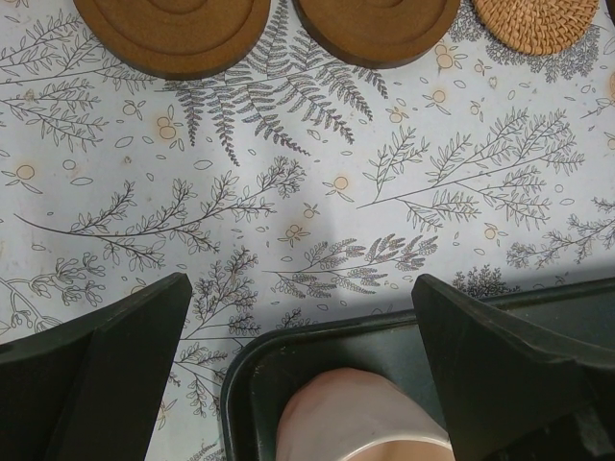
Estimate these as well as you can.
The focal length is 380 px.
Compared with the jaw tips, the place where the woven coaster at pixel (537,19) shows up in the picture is higher.
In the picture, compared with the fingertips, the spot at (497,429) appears lower.
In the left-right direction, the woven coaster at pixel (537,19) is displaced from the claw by 16 centimeters right.
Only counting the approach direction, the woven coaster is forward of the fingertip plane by 19 centimeters.
